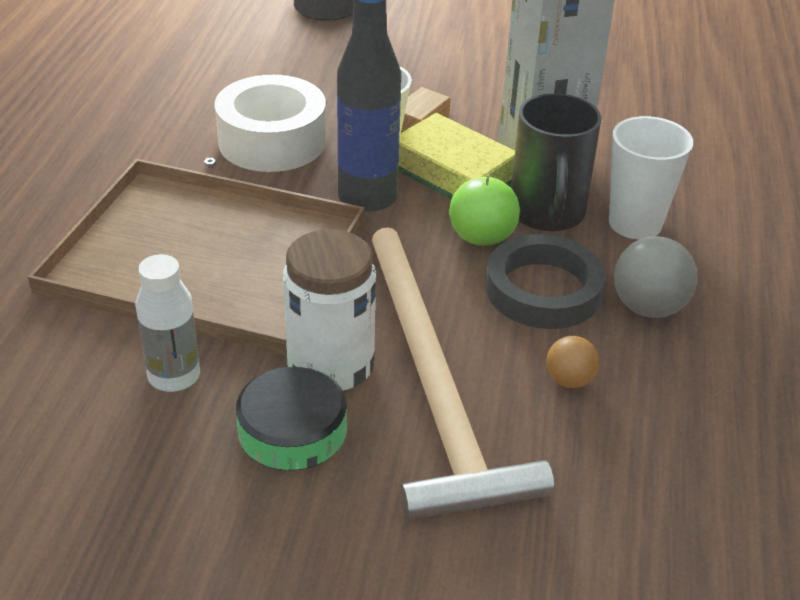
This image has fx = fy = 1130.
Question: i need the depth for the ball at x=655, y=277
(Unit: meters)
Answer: 0.958

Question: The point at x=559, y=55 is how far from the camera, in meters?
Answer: 1.076

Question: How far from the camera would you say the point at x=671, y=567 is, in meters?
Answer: 0.801

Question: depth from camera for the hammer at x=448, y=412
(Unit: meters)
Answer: 0.876

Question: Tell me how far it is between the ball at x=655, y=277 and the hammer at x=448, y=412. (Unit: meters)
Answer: 0.224

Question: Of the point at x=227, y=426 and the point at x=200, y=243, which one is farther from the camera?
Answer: point at x=200, y=243

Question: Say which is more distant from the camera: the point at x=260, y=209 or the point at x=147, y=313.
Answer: point at x=260, y=209

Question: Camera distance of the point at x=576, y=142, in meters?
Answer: 1.036

